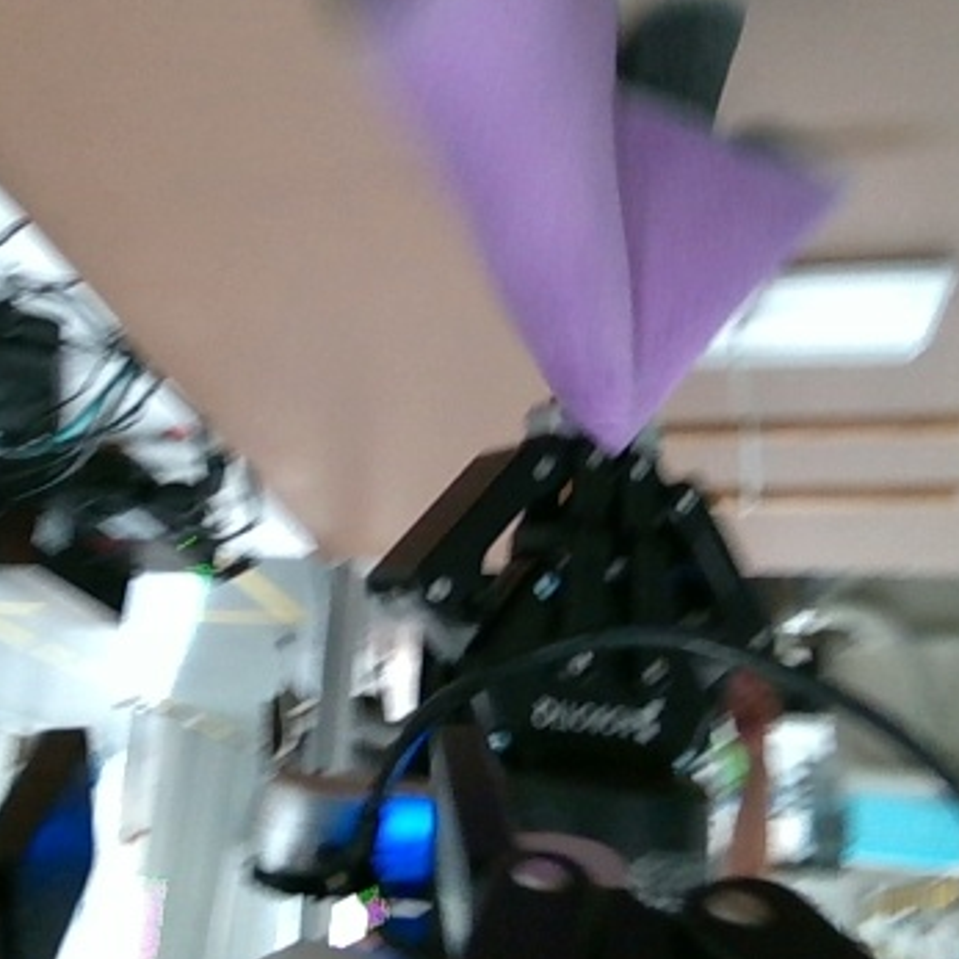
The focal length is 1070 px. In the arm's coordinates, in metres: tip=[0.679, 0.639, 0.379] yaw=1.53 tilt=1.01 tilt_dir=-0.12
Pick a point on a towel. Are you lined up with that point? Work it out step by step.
Towel: pixel (576, 161)
Spot straight below the gripper: above the image
Gap right in the image ≈ 0.055 m
Gap up in the image ≈ -0.056 m
Image right, in the arm's axes = (cos(yaw), sin(yaw)) = (cos(1.53), sin(1.53)) = (0.041, 0.999)
Image up, in the arm's axes = (-sin(yaw), cos(yaw)) = (-0.999, 0.041)
Move = gap right * image right + gap up * image up = 0.055 * (0.041, 0.999) + (-0.056) * (-0.999, 0.041) = (0.058, 0.053) m
Goal = tip + move = (0.679, 0.639) + (0.058, 0.053) = (0.737, 0.692) m
Distance to move = sqrt(0.058^2 + 0.053^2) = 0.079 m
Lined up (within 0.02 m)? 0.079 >= 0.02, so no
